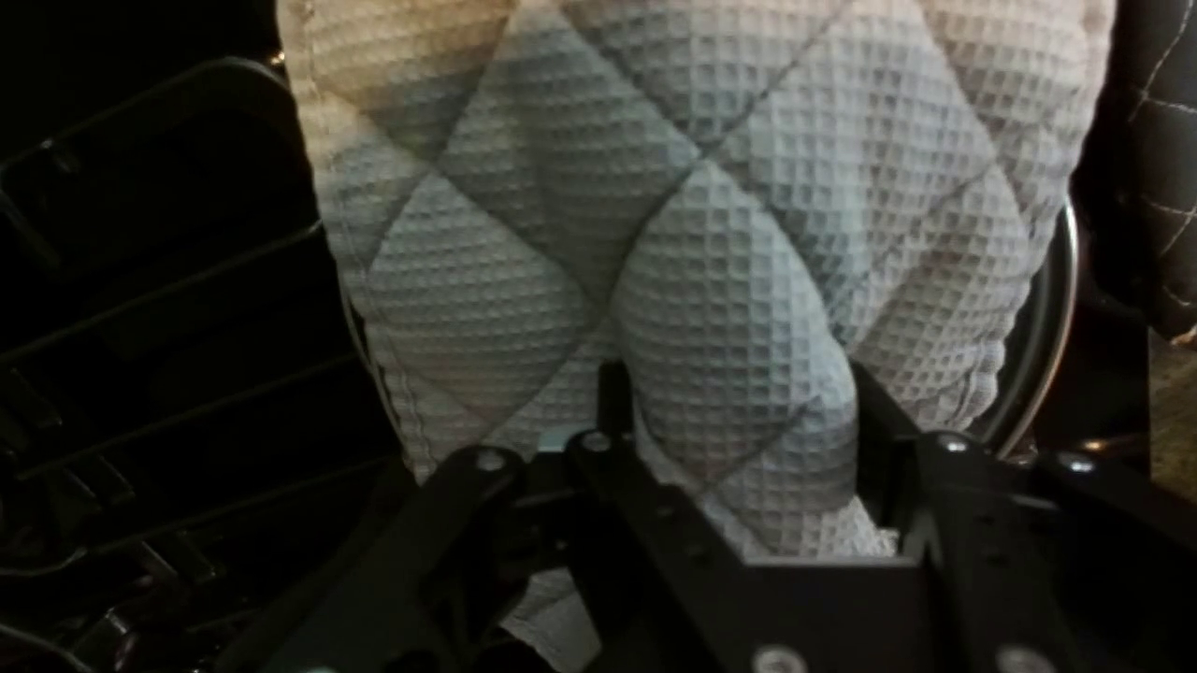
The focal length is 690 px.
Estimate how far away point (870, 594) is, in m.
0.09
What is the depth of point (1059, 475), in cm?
11.5
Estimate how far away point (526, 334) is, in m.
0.15
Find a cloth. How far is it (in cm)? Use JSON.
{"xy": [721, 190], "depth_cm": 12.6}
